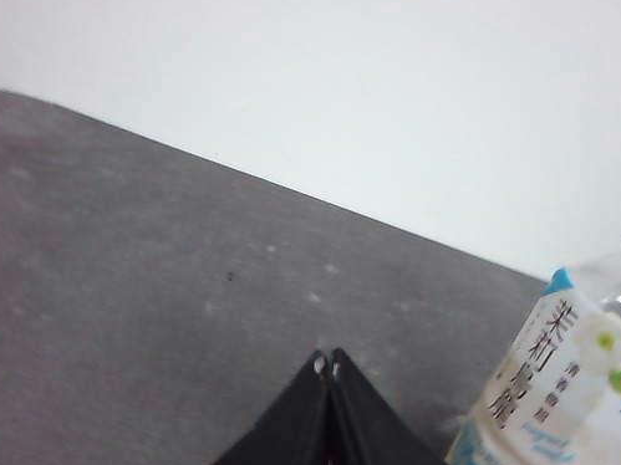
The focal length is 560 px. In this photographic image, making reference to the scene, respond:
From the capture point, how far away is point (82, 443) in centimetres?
28.3

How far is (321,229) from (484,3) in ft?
1.02

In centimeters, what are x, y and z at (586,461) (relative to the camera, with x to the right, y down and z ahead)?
(10.5, 8.8, 21.3)

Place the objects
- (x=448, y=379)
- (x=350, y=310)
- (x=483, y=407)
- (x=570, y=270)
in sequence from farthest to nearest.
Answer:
(x=350, y=310), (x=448, y=379), (x=483, y=407), (x=570, y=270)

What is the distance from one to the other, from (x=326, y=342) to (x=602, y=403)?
0.835 feet

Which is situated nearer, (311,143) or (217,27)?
(217,27)

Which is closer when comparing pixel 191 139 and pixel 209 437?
pixel 209 437

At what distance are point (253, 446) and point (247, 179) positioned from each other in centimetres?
64.7

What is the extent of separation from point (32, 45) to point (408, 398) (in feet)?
1.88

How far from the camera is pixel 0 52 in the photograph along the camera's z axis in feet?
2.19

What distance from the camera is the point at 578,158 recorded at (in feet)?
2.28

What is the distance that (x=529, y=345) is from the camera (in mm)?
231

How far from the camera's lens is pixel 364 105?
67.7cm

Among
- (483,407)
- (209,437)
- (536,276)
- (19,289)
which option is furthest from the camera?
(536,276)

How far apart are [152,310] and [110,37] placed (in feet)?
1.30

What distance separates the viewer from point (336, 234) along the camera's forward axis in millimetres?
660

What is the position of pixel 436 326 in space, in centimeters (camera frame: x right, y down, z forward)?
(11.9, 8.9, 53.2)

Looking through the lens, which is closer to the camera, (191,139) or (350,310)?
(350,310)

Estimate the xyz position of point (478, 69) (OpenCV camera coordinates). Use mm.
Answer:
(195, -191, 653)

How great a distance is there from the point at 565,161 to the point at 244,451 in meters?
0.71

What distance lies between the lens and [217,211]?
59.3 centimetres

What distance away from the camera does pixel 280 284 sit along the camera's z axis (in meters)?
0.50

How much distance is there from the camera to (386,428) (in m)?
0.09
